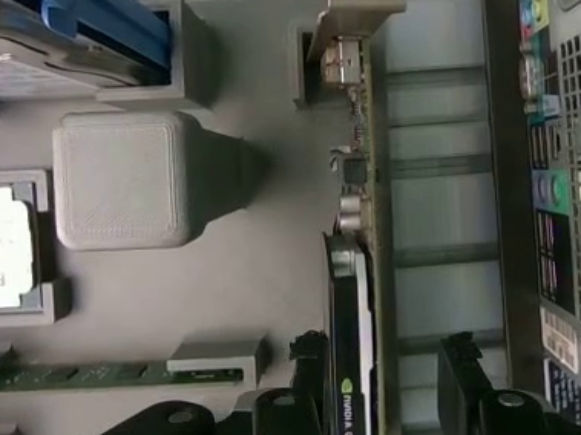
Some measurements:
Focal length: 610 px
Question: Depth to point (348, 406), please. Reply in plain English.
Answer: The depth of point (348, 406) is 0.194 metres.

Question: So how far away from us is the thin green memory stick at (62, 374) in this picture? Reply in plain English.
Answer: The estimated depth of the thin green memory stick at (62, 374) from the camera is 0.268 metres.

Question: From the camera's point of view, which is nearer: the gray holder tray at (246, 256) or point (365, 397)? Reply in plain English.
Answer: Looking at the gray holder tray at (246, 256) and point (365, 397), what sits nearer the lens is point (365, 397).

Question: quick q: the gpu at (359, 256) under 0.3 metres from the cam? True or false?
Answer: true

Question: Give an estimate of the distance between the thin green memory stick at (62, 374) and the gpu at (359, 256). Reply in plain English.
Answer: In the real scene, the thin green memory stick at (62, 374) and the gpu at (359, 256) are separated by 0.150 metres, point to point.

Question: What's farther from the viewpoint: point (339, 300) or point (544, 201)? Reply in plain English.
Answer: Ranking point (339, 300) and point (544, 201) by depth, the farther comes out as point (544, 201).

